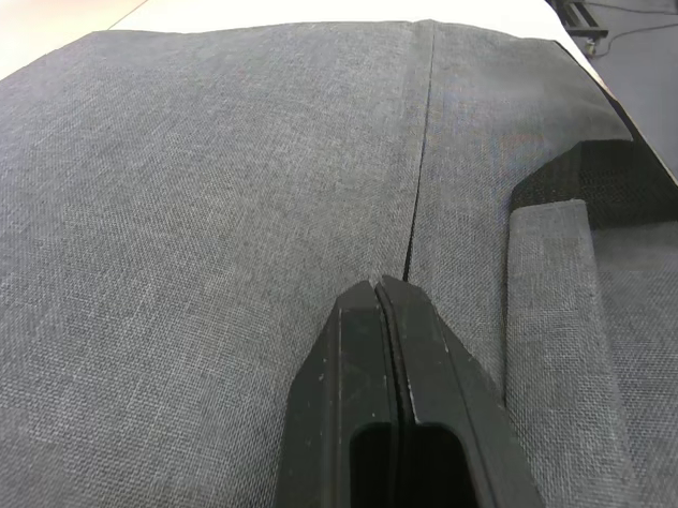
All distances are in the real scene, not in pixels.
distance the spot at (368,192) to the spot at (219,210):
42 millimetres
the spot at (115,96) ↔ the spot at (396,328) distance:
143 millimetres
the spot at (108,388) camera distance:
79 millimetres
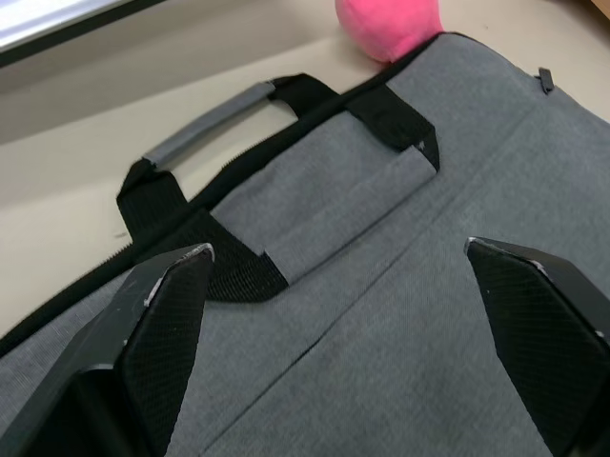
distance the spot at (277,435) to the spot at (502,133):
185 millimetres
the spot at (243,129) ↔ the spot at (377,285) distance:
130 millimetres
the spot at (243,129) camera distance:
228 millimetres
